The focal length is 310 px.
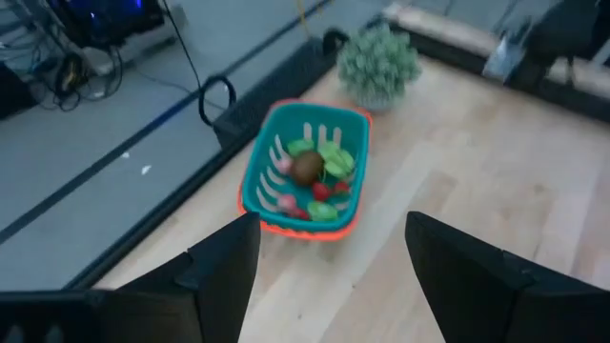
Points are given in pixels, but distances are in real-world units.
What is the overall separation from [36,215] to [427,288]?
192.4cm

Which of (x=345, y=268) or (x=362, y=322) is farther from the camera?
(x=345, y=268)

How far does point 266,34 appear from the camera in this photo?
2.194 m

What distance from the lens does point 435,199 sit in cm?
50.8

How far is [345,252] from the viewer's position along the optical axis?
0.461m

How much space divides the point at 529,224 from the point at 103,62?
7.690 ft

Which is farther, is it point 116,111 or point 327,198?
point 116,111

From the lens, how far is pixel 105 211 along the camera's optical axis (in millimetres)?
1460

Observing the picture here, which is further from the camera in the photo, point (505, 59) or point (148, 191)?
point (148, 191)

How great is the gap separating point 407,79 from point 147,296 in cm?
56.7

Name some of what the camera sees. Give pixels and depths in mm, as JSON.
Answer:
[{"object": "produce", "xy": [307, 169], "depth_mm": 496}]

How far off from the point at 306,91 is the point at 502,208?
42.7 centimetres

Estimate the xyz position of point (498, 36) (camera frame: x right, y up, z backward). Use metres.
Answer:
(0.465, 0.334, -0.741)

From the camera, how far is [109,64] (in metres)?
1.969

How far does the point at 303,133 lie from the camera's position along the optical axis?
0.552 metres

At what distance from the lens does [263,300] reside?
42.5 cm

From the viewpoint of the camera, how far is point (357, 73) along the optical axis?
0.543 meters

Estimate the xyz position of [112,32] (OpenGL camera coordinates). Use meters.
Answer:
(-1.226, 0.893, -1.924)
